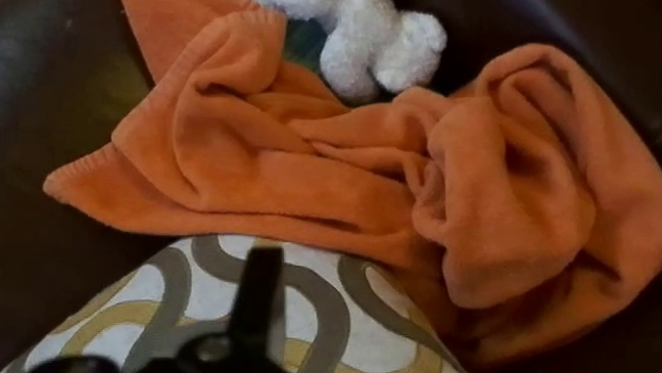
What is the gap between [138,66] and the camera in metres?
0.669

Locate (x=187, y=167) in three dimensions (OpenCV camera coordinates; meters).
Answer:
(-0.115, -0.016, 0.600)

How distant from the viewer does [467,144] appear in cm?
52.6

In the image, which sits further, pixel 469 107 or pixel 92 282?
pixel 92 282

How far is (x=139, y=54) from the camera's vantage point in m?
0.670

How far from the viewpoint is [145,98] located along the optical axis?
62.9cm

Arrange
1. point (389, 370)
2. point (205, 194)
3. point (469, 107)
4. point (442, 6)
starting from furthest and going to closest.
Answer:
point (442, 6) > point (205, 194) > point (469, 107) > point (389, 370)

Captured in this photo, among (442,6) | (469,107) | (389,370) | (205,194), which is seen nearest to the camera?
(389,370)

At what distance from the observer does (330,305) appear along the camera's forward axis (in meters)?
0.515

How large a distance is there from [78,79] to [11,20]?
81 mm

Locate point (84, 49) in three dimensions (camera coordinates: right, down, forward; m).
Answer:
(-0.220, -0.122, 0.670)

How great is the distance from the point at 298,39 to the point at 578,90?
239 millimetres

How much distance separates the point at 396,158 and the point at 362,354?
0.176 metres

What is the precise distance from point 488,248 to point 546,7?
210 millimetres

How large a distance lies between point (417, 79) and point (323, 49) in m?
0.086

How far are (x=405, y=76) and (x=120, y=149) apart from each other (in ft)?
0.819

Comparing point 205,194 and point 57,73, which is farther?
point 57,73

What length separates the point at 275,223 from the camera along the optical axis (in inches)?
22.51

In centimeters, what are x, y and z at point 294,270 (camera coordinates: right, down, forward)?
(-2.6, 6.1, 54.3)

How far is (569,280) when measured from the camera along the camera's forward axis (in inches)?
23.57

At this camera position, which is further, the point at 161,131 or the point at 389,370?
the point at 161,131

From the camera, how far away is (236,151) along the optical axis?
60.3cm

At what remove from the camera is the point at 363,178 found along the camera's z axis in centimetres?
59.0
